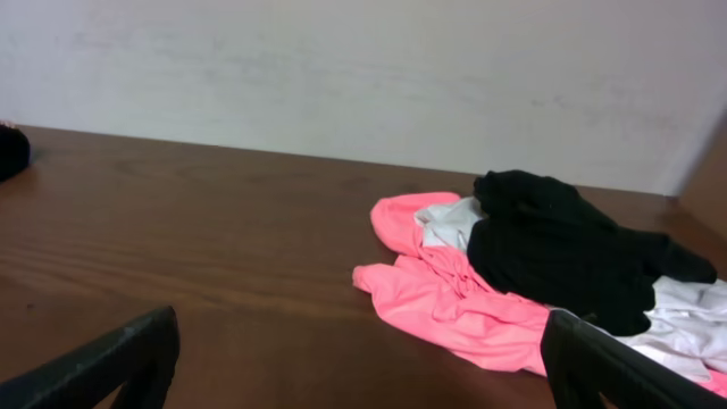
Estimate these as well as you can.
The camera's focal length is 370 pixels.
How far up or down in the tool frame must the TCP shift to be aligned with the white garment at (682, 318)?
13.4 centimeters down
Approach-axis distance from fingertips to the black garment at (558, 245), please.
20.7 centimeters
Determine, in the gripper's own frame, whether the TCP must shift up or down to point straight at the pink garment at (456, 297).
down
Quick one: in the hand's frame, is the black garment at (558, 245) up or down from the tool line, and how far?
9.7 centimeters down
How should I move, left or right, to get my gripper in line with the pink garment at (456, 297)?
right
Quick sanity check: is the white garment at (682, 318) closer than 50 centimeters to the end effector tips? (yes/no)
yes
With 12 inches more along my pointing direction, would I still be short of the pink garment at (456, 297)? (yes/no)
no
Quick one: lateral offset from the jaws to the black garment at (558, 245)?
17.3 centimeters to the right
